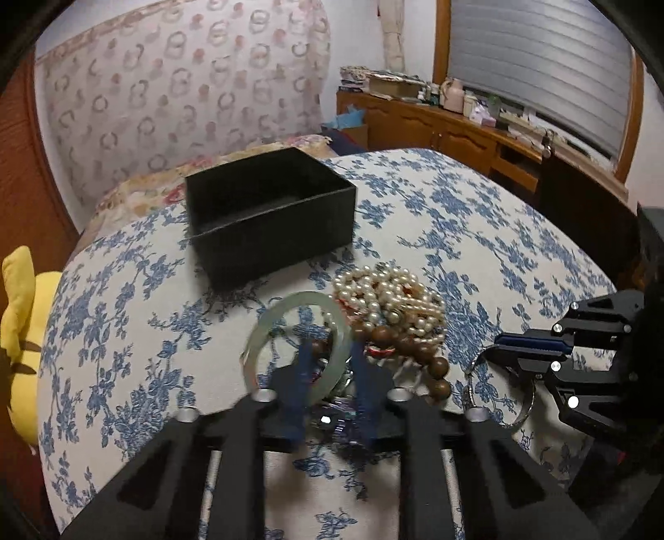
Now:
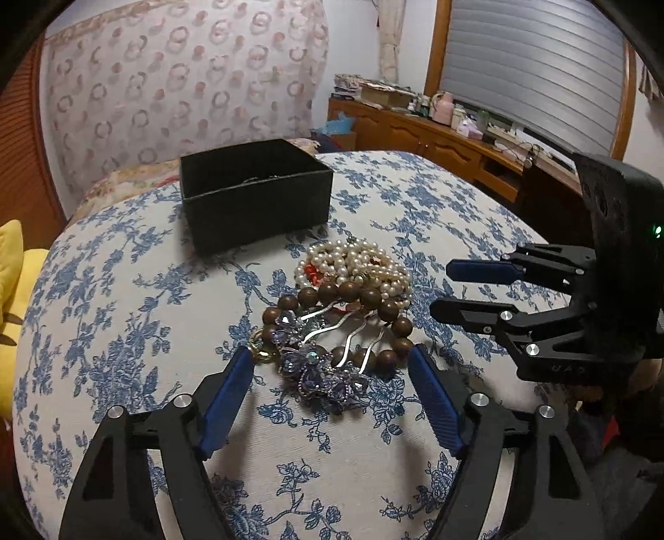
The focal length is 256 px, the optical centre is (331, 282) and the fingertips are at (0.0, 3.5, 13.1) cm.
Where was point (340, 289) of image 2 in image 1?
[373, 335]
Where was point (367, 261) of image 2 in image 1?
[400, 291]
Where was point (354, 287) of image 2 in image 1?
[388, 333]
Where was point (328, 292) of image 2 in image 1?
[360, 336]
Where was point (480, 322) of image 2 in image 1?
[533, 371]
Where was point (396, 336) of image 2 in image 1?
[433, 378]
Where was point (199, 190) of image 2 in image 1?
[209, 218]
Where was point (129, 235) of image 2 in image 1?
[139, 266]
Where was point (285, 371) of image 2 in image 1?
[320, 425]
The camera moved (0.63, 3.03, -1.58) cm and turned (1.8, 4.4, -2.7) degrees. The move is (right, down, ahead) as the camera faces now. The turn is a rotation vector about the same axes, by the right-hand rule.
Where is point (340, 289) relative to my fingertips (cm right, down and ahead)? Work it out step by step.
Match in image 1: (373, 335)
Lens distortion: small
With the camera's turn undone = (373, 335) rotated by (-1.8, -4.4, 2.7) degrees = (351, 344)
Disparity in y = 344 - 289 = 55 px
Pixels from centre = 344 - 282 = 62 px
Depth = (focal length * move down - pixels from centre * move ahead) / disparity = (256 * 3.03 - 62 * (-1.58)) / 55 = (775.68 - (-97.96)) / 55 = 873.64 / 55 = 15.9 cm
Right of the camera = (x - centre x) * depth / focal length = (340 - 331) * 15.9 / 256 = 0.6 cm
Down from the camera = (y - centre y) * depth / focal length = (289 - 282) * 15.9 / 256 = 0.4 cm
Offset = (right, down, depth) - fingertips = (0.6, 0.4, 15.9) - (0.0, 3.5, 13.1) = (0.6, -3.1, 2.8) cm
Is that point where the fingertips would close? no
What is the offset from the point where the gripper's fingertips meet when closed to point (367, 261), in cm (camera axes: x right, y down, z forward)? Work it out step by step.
Match in image 1: (400, 291)
Lens distortion: small
With the camera's turn undone = (400, 291) rotated by (-1.8, -4.4, 2.7) degrees = (379, 302)
Disparity in y = 302 - 261 = 41 px
Pixels from centre = 302 - 282 = 20 px
Depth = (focal length * move down - pixels from centre * move ahead) / disparity = (256 * 3.03 - 20 * (-1.58)) / 41 = (775.68 - (-31.6)) / 41 = 807.28 / 41 = 19.7 cm
Right of the camera = (x - centre x) * depth / focal length = (367 - 331) * 19.7 / 256 = 2.8 cm
Down from the camera = (y - centre y) * depth / focal length = (261 - 282) * 19.7 / 256 = -1.6 cm
Offset = (right, down, depth) - fingertips = (2.8, -1.6, 19.7) - (0.0, 3.5, 13.1) = (2.8, -5.1, 6.6) cm
Is that point where the fingertips would close? no
